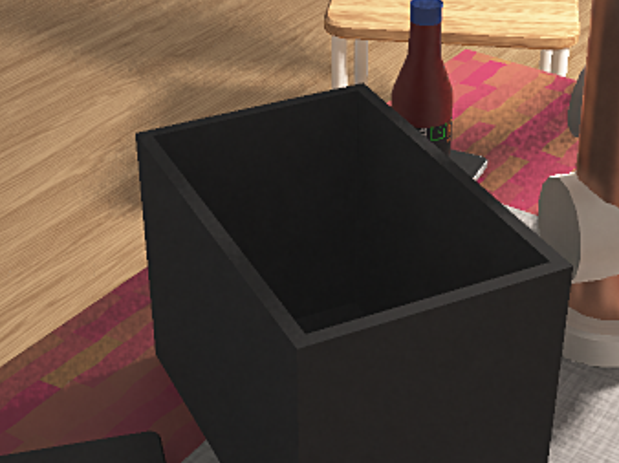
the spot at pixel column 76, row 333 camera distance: 1136 mm
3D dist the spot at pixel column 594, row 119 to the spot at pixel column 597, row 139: 17 mm
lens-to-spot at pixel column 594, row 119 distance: 1007 mm
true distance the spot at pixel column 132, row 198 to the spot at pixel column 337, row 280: 1488 mm
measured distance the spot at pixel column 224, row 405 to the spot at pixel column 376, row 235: 225 mm
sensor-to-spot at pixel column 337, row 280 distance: 1144 mm
